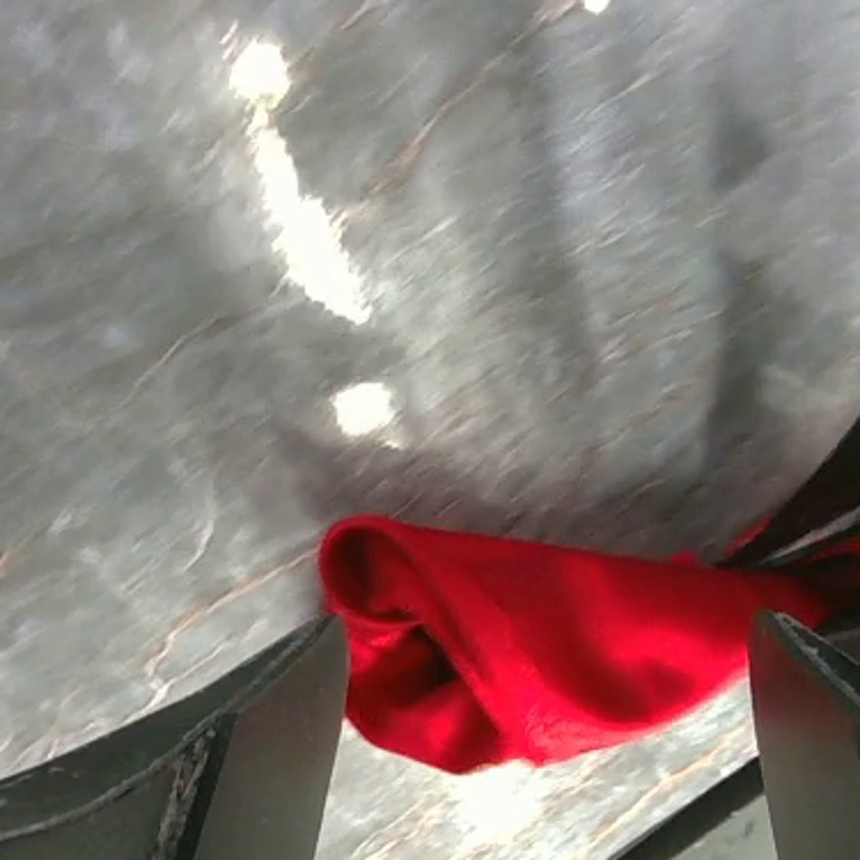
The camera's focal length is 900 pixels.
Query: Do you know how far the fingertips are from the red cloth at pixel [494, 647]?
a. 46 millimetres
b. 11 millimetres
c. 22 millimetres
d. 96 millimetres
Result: c. 22 millimetres
